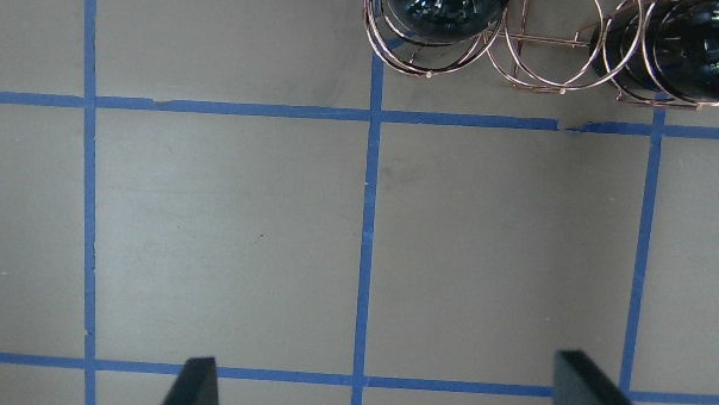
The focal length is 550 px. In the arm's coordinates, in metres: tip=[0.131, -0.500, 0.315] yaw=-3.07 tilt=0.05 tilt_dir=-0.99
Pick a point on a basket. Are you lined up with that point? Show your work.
Basket: at (564, 20)
Spot straight below the gripper: (364, 205)
Gap right in the picture: about 0.167 m
Gap up in the picture: about 0.151 m
Picture right, in the arm's axes = (cos(yaw), sin(yaw)) = (cos(-3.07), sin(-3.07)) = (-0.997, -0.072)
Picture up, in the arm's axes = (-sin(yaw), cos(yaw)) = (0.072, -0.997)
Move = gap right * picture right + gap up * picture up = 0.167 * (-0.997, -0.072) + 0.151 * (0.072, -0.997) = (-0.156, -0.163) m
New position = tip + move = (0.131, -0.500) + (-0.156, -0.163) = (-0.025, -0.663) m
Length of the move = sqrt((-0.156)^2 + (-0.163)^2) = 0.226 m
Lined up (within 0.02 m)? 0.226 >= 0.02, so no
